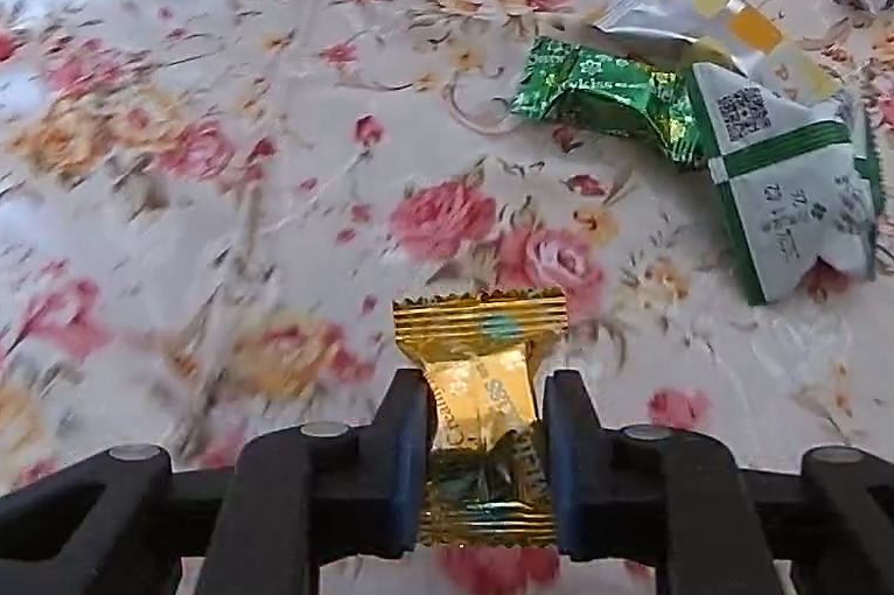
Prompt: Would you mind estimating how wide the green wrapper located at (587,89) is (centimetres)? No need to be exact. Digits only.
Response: 2

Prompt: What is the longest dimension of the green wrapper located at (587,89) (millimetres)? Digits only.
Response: 53

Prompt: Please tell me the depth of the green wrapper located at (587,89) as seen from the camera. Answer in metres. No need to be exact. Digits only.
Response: 0.25

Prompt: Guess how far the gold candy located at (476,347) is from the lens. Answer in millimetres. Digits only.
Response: 154

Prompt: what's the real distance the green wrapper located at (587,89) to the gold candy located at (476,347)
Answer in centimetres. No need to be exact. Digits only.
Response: 11

